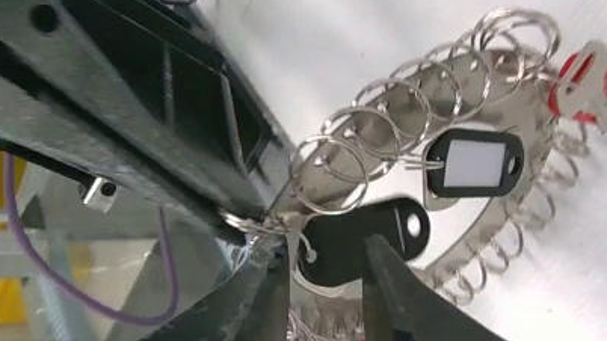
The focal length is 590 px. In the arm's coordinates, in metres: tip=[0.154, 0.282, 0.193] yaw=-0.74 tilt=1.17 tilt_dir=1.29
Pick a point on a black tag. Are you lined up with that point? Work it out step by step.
Black tag: pixel (477, 162)
Going straight down, the gripper lands at: (604, 240)
Offset right in the image ≈ 0.007 m, ignoring height (the point only appears left of the landing spot because of the viewpoint)
Offset up in the image ≈ 0.027 m
Image right, in the arm's axes = (cos(yaw), sin(yaw)) = (cos(-0.74), sin(-0.74)) = (0.738, -0.674)
Image up, in the arm's axes = (-sin(yaw), cos(yaw)) = (0.674, 0.738)
Move = offset right * image right + offset up * image up = 0.007 * (0.738, -0.674) + 0.027 * (0.674, 0.738) = (0.023, 0.015) m
Target = tip + move = (0.154, 0.282) + (0.023, 0.015) = (0.177, 0.297) m
Distance to move = sqrt(0.023^2 + 0.015^2) = 0.027 m
Lined up (within 0.02 m)? 0.027 >= 0.02, so no
